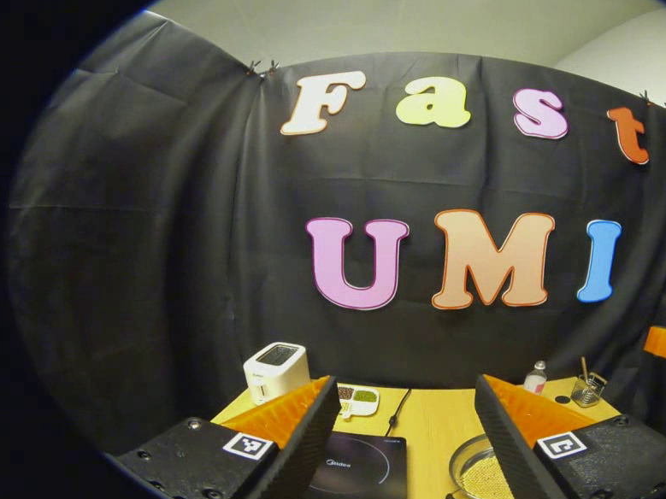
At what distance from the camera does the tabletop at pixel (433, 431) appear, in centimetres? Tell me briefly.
Approximately 51.5 cm.
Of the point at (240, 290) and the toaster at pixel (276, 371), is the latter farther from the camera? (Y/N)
N
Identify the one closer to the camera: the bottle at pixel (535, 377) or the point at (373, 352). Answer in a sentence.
The bottle at pixel (535, 377) is nearer the lens.
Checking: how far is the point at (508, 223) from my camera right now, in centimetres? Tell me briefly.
Somewhere near 62.0 cm.
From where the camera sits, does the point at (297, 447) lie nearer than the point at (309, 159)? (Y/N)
Y
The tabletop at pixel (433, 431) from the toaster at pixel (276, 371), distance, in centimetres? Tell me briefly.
Roughly 44.3 cm in a straight line.
